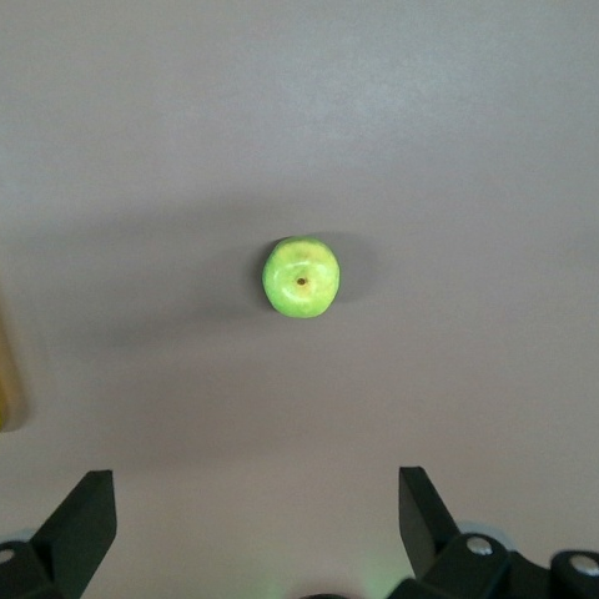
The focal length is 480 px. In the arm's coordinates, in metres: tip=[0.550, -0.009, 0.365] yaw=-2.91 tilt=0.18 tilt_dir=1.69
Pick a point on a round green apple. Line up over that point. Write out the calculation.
Round green apple: at (301, 268)
Spot straight below the gripper: (280, 270)
Offset right in the picture ~ 0.020 m
Offset up in the picture ~ 0.002 m
Picture right, in the arm's axes = (cos(yaw), sin(yaw)) = (cos(-2.91), sin(-2.91)) = (-0.973, -0.230)
Picture up, in the arm's axes = (-sin(yaw), cos(yaw)) = (0.230, -0.973)
Move = offset right * picture right + offset up * picture up = 0.020 * (-0.973, -0.230) + 0.002 * (0.230, -0.973) = (-0.019, -0.007) m
New position = tip + move = (0.550, -0.009) + (-0.019, -0.007) = (0.531, -0.016) m
Length of the move = sqrt((-0.019)**2 + (-0.007)**2) = 0.02025 m
Lined up before moving (within 0.02 m)? 0.02025 >= 0.02, so no
